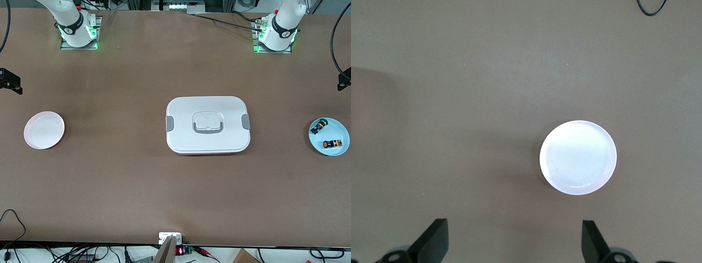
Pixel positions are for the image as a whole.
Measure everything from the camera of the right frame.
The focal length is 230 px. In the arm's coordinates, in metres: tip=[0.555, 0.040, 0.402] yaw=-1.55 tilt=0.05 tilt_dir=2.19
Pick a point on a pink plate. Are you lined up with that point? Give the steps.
Pink plate: pixel (578, 157)
Going straight down, the gripper lands at: (532, 143)
Error right in the image ≈ 0.111 m
Error up in the image ≈ -0.037 m
Image right, in the arm's axes = (cos(yaw), sin(yaw)) = (cos(-1.55), sin(-1.55)) = (0.021, -1.000)
Image up, in the arm's axes = (-sin(yaw), cos(yaw)) = (1.000, 0.021)
Move = error right × image right + error up × image up = 0.111 × (0.021, -1.000) + (-0.037) × (1.000, 0.021) = (-0.035, -0.112) m
Target = tip + move = (0.555, 0.040) + (-0.035, -0.112) = (0.520, -0.072) m
Length of the move = √((-0.035)² + (-0.112)²) = 0.117 m
Lined up (within 0.02 m)? 0.117 ≥ 0.02, so no
